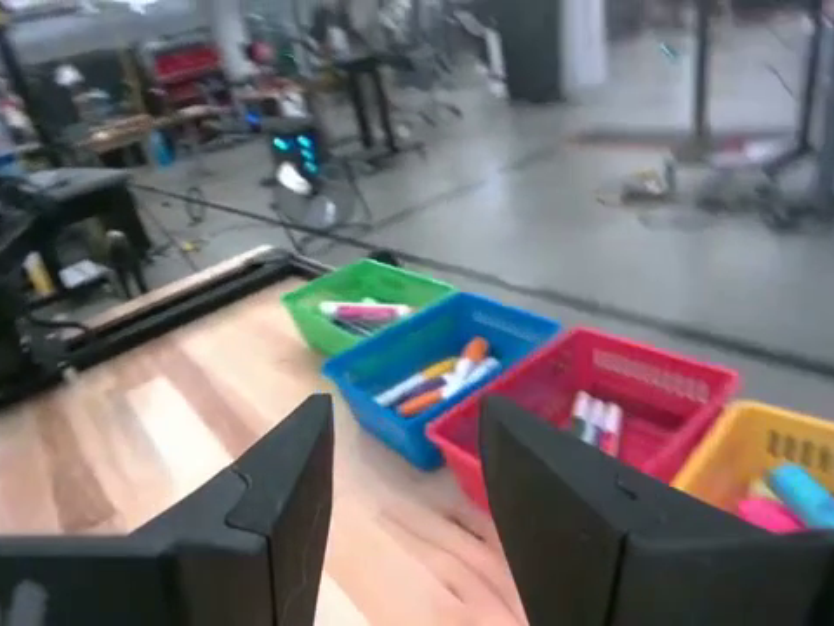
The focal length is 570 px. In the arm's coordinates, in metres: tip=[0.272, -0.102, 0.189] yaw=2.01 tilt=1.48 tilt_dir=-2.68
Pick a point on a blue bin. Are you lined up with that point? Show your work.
Blue bin: at (428, 338)
Where the gripper would land, going straight down: below the picture
Gap right in the picture ≈ 0.021 m
Gap up in the picture ≈ 0.336 m
Picture right, in the arm's axes = (cos(yaw), sin(yaw)) = (cos(2.01), sin(2.01)) = (-0.425, 0.905)
Picture up, in the arm's axes = (-sin(yaw), cos(yaw)) = (-0.905, -0.425)
Move = gap right × picture right + gap up × picture up = 0.021 × (-0.425, 0.905) + 0.336 × (-0.905, -0.425) = (-0.313, -0.124) m
Target = tip + move = (0.272, -0.102) + (-0.313, -0.124) = (-0.041, -0.226) m
Distance to move = √((-0.313)² + (-0.124)²) = 0.337 m
Lined up (within 0.02 m)? 0.337 ≥ 0.02, so no
